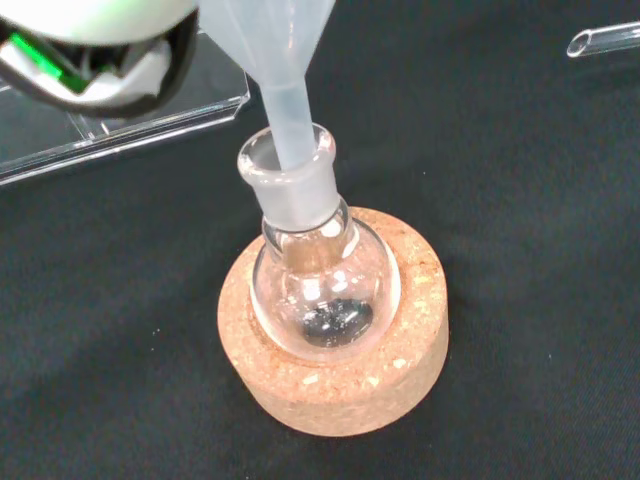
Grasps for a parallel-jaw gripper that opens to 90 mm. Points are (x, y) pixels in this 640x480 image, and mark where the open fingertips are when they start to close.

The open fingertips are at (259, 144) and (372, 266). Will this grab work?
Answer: Yes

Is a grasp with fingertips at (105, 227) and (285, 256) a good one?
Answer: No

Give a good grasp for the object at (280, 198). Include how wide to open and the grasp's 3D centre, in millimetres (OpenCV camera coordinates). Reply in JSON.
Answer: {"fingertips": [[224, 240], [387, 189]], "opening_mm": 48, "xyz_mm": [-5, -7, 171]}

